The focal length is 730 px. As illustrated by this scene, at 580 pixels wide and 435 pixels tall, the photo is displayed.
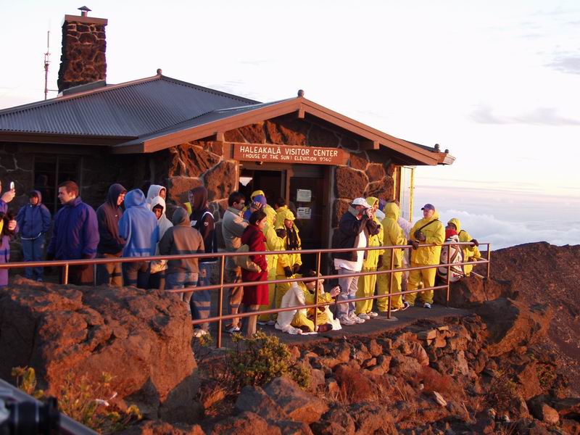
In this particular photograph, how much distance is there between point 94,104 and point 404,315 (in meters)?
7.68

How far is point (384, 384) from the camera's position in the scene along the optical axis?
8125 mm

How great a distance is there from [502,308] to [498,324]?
35 cm

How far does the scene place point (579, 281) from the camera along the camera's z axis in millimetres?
19016

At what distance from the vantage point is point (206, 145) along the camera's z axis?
11.4 metres

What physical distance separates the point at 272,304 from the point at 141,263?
6.86 ft

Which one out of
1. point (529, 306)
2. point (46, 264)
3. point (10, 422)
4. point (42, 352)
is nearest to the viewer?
point (10, 422)

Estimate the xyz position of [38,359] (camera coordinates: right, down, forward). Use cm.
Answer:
(-155, 87, 449)

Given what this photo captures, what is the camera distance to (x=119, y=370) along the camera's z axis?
15.7 ft

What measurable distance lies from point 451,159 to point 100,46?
8.17m

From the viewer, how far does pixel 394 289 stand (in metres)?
10.8

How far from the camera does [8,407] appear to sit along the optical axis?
2.04m

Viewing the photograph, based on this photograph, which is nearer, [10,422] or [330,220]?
[10,422]

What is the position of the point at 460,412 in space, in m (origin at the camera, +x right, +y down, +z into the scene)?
(1.94, 2.21, 8.28)

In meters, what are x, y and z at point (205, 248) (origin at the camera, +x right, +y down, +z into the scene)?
(-1.01, 0.37, 8.70)

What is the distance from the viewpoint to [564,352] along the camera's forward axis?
15.4m

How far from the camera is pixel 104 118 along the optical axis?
1348 cm

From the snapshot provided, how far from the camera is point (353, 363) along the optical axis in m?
8.15

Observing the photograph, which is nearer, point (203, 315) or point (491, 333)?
point (203, 315)

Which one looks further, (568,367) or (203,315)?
(568,367)

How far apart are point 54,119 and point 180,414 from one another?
29.0 ft

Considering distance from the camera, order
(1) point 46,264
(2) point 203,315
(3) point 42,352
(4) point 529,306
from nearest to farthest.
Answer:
(3) point 42,352
(1) point 46,264
(2) point 203,315
(4) point 529,306

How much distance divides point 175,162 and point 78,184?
232cm
